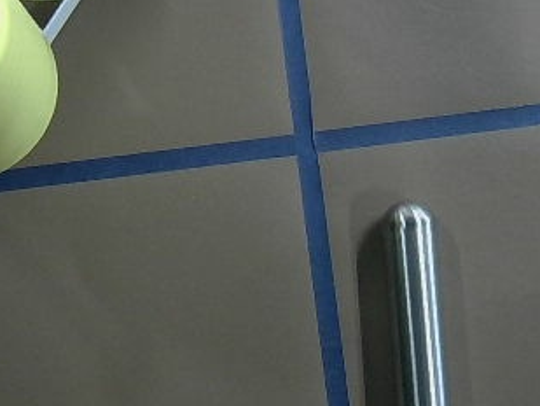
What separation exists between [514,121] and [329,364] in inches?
5.58

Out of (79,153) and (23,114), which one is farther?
(79,153)

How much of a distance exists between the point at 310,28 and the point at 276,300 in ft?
0.42

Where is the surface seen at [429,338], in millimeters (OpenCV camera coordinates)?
(70, 60, 361)

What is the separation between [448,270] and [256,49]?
0.445 feet

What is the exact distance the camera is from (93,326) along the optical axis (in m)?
0.38

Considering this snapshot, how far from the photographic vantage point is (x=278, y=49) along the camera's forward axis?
0.38 metres

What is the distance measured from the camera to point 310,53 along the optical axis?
0.38 m

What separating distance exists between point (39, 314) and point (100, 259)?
0.04 metres

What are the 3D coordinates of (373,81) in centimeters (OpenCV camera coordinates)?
(4.8, -5.7, 37.6)

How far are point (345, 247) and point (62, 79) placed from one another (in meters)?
0.15

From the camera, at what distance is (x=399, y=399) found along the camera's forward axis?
368 mm

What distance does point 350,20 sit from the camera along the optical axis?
1.232 ft

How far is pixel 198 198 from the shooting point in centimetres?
37.7

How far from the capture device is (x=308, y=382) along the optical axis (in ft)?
1.24

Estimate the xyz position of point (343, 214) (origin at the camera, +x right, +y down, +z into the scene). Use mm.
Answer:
(34, 5, 376)

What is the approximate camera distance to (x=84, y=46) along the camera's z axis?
1.237 feet

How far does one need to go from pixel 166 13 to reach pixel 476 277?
0.19 m

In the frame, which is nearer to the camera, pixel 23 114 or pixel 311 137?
pixel 23 114

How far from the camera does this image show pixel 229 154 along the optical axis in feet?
1.24

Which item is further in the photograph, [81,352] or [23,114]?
[81,352]
